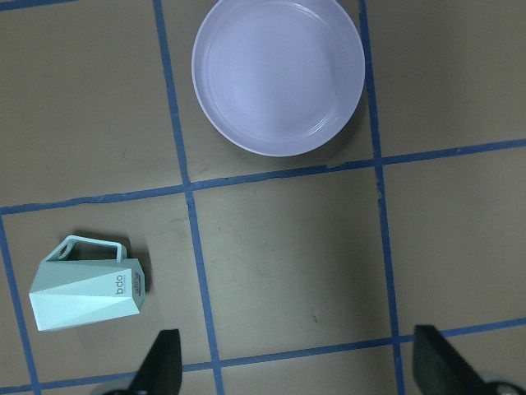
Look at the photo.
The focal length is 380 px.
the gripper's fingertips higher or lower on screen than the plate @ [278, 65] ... Lower.
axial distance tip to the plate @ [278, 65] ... 31.9 cm.
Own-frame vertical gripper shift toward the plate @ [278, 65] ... Up.
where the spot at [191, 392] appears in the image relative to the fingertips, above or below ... Below.
